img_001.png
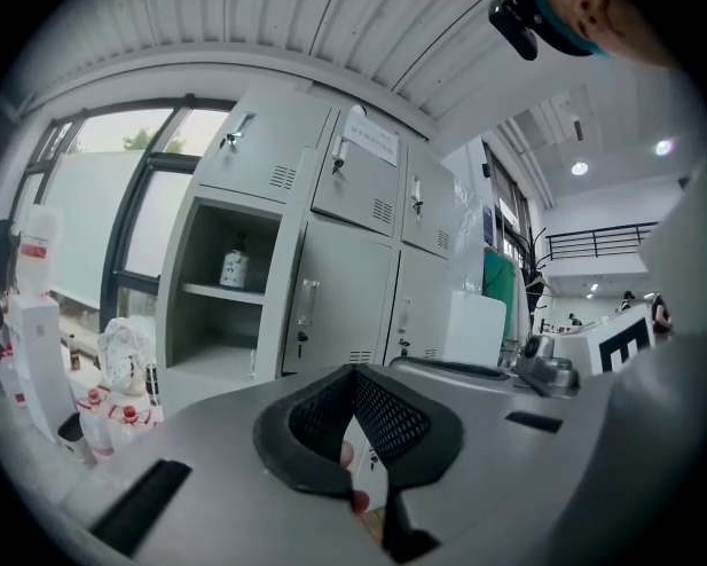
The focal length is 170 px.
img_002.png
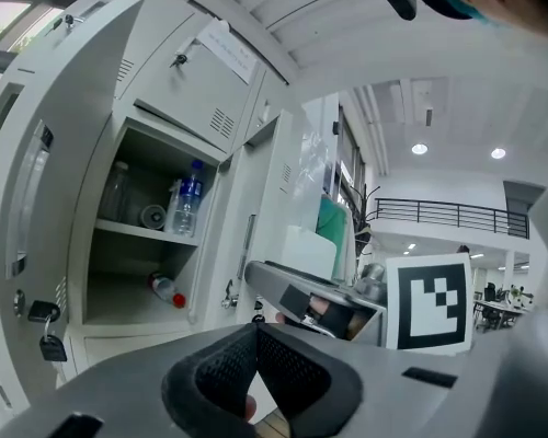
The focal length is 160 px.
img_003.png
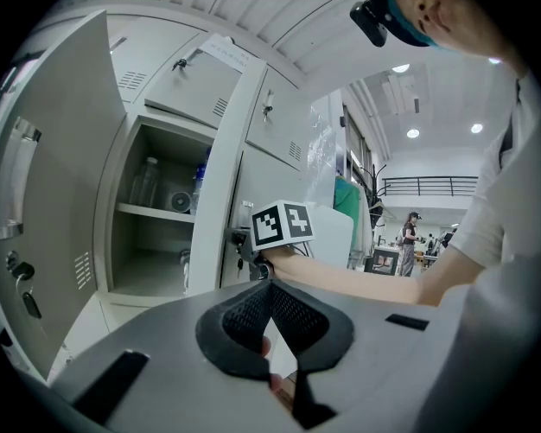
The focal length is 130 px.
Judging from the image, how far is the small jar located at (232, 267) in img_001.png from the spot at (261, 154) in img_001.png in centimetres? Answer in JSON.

{"estimate_cm": 32.3}

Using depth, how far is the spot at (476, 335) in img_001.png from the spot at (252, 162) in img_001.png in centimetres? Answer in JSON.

{"estimate_cm": 99.2}

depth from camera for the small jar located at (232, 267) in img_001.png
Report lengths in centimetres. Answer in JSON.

{"estimate_cm": 42.9}

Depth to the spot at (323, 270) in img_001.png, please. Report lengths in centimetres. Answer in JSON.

{"estimate_cm": 42.6}

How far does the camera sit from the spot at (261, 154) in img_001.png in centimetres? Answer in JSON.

{"estimate_cm": 36.0}

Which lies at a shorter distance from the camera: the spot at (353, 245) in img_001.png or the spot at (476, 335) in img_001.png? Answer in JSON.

{"estimate": "spot at (353, 245) in img_001.png"}

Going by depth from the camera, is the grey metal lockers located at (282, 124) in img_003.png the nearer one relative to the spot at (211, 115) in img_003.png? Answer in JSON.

{"estimate": false}

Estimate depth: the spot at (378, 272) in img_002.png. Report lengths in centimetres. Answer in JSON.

{"estimate_cm": 13.5}

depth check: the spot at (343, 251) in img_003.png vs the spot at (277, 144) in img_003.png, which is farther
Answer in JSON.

{"estimate": "spot at (343, 251) in img_003.png"}

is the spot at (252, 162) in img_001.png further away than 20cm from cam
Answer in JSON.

{"estimate": true}

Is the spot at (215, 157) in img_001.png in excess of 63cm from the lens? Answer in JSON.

{"estimate": false}

